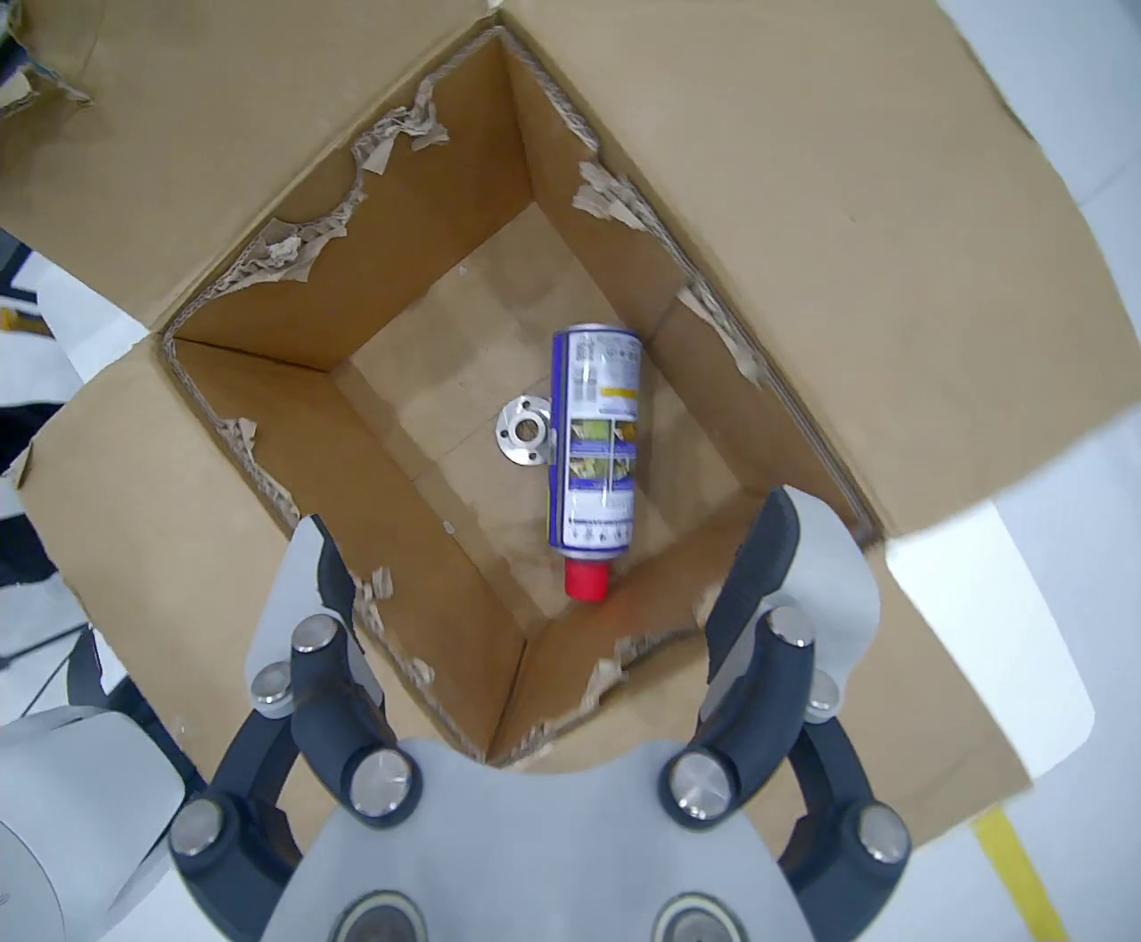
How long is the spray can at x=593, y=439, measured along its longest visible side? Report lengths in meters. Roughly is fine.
0.20m.
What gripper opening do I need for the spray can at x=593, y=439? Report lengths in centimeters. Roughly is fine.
6cm.
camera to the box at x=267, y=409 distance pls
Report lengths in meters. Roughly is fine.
0.26m.
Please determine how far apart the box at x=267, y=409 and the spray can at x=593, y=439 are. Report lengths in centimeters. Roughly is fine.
20cm.
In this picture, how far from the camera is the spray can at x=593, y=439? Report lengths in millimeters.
294mm.
